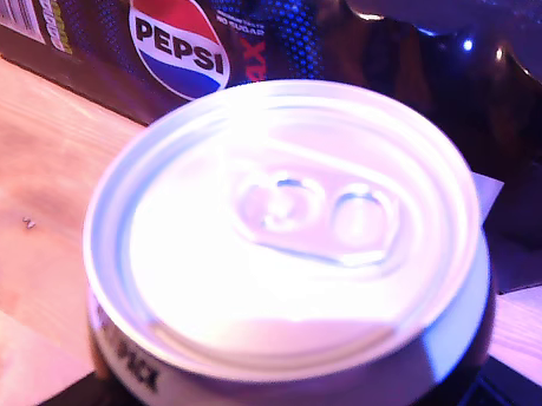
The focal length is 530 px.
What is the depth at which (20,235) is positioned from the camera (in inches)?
11.71

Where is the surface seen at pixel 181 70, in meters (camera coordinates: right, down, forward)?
(-0.045, -0.066, 0.276)

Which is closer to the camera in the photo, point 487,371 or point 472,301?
point 472,301

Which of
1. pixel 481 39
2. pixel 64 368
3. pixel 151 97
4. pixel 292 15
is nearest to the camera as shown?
pixel 481 39

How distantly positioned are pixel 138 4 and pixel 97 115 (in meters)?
0.105

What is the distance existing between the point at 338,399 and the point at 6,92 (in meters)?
0.363

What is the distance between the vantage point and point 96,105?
0.355 m

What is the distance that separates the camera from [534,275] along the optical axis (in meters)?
0.248

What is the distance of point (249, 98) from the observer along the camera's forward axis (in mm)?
106

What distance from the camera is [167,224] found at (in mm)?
87

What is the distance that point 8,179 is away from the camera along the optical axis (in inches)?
12.66

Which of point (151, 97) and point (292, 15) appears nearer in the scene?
point (292, 15)

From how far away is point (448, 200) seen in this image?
8.4cm

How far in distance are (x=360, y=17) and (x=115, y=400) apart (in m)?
0.168

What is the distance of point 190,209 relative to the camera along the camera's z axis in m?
0.089

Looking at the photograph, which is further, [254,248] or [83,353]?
[83,353]

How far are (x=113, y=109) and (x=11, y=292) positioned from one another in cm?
13.0

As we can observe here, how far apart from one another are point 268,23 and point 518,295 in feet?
0.573

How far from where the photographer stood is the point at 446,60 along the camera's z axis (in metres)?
0.193

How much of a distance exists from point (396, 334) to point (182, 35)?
22.2cm

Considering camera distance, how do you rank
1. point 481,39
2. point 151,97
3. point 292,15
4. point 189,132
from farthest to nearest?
point 151,97 → point 292,15 → point 481,39 → point 189,132

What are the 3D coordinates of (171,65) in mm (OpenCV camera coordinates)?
(-50, -69, 278)

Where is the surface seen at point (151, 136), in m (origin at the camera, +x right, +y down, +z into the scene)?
(-0.021, -0.012, 0.098)
